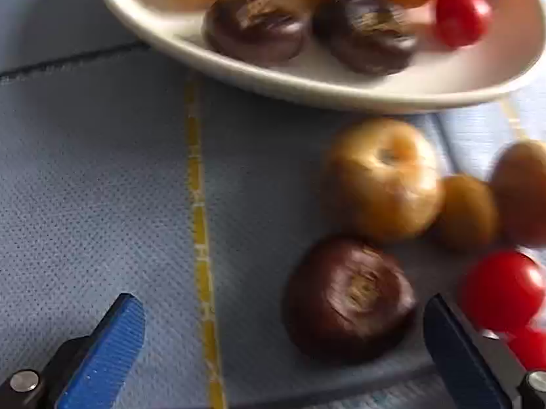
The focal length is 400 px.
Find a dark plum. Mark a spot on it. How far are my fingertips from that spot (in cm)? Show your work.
Where the fingertips would meet: at (282, 299), depth ≈ 13.1 cm
Dark plum: at (347, 298), depth ≈ 11.5 cm
Forward = object depth − fingertip depth = 11.5 − 13.1 = -1.6 cm
Right of the fingertips ≈ 1.9 cm
Down from the fingertips ≈ -0.4 cm
Total distance = √(forward² + right² + down²) = √((-1.6)² + 1.9² + (-0.4)²) = 2.5 cm
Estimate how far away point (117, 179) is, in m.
0.15
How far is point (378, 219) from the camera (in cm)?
12.4
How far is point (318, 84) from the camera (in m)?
0.13
